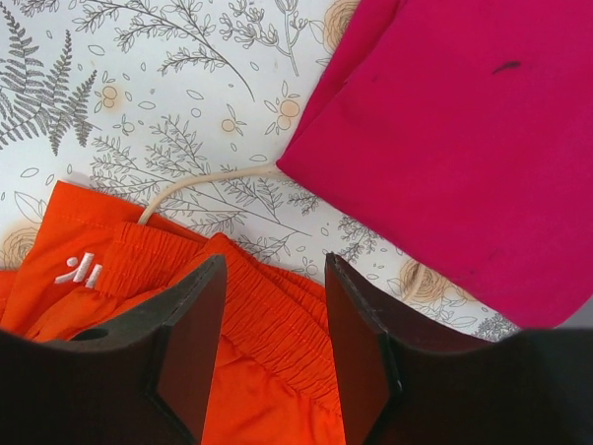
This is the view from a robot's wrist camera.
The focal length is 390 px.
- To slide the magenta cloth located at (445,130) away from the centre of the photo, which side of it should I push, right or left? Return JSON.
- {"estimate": "left"}
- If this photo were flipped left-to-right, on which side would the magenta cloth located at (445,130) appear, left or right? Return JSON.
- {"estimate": "left"}
